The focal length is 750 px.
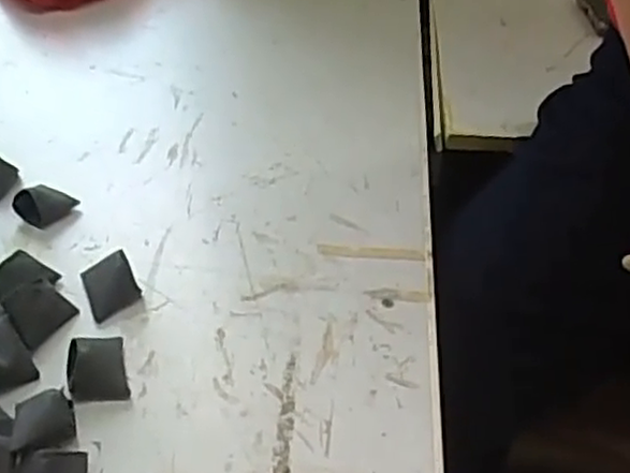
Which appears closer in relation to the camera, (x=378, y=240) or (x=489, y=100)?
(x=378, y=240)

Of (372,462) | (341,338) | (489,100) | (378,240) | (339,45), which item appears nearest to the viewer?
(372,462)

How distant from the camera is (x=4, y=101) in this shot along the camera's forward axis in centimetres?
68.0

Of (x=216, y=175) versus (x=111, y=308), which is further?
(x=216, y=175)

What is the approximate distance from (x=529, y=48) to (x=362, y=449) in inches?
17.59

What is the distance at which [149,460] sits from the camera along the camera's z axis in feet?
1.45

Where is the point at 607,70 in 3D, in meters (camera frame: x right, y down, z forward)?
(0.226, -0.129, 0.596)

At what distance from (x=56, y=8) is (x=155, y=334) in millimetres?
461

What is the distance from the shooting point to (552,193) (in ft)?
1.93

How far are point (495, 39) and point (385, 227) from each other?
0.919 feet

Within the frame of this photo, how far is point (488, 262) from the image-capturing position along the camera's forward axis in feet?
1.90

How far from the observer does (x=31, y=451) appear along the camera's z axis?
424 millimetres

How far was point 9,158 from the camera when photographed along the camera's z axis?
61.2cm

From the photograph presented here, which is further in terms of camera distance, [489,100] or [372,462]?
[489,100]

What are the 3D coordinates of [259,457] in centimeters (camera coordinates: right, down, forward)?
(-3.3, 12.7, 44.4)

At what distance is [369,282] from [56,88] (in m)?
0.37

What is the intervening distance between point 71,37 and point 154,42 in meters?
0.11

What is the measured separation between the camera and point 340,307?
0.52 m

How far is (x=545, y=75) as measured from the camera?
69.9cm

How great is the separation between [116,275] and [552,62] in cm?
44.8

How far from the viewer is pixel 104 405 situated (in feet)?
1.53

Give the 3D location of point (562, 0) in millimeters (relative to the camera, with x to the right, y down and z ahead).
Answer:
(254, -243, 783)

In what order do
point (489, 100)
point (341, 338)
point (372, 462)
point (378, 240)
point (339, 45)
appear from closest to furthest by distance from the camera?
point (372, 462) → point (341, 338) → point (378, 240) → point (489, 100) → point (339, 45)
